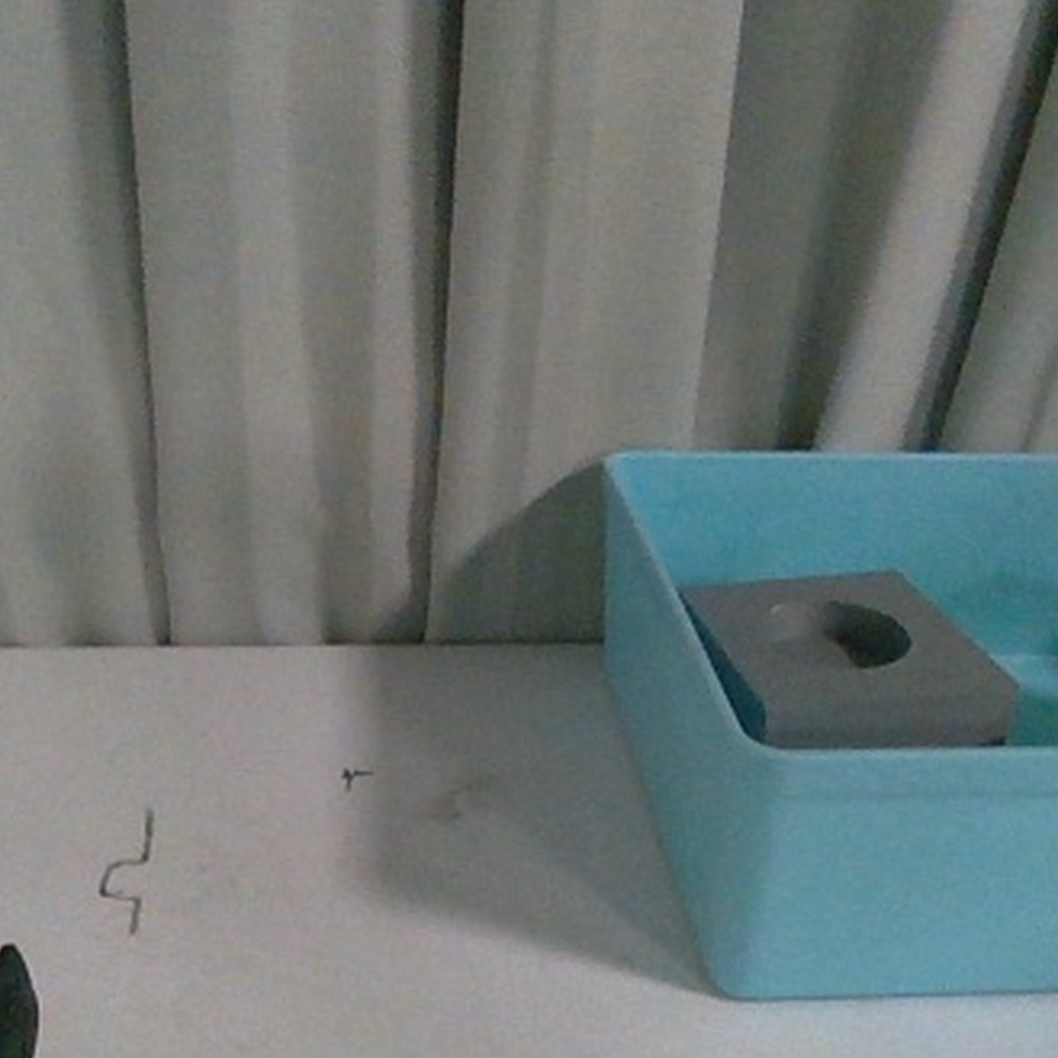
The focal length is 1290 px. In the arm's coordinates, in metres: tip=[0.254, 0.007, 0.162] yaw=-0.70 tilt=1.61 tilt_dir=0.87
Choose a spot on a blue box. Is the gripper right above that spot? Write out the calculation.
Blue box: pixel (898, 866)
Where the gripper would land: below the picture
Offset right in the picture ≈ 0.142 m
Offset up in the picture ≈ 0.236 m
Picture right, in the arm's axes = (cos(yaw), sin(yaw)) = (cos(-0.70), sin(-0.70)) = (0.765, -0.644)
Picture up, in the arm's axes = (-sin(yaw), cos(yaw)) = (0.644, 0.765)
Move = offset right · picture right + offset up · picture up = 0.142 · (0.765, -0.644) + 0.236 · (0.644, 0.765) = (0.261, 0.089) m
Target = tip + move = (0.254, 0.007) + (0.261, 0.089) = (0.515, 0.096) m
Distance to move = √(0.261² + 0.089²) = 0.276 m
Lined up (within 0.02 m)? 0.276 ≥ 0.02, so no
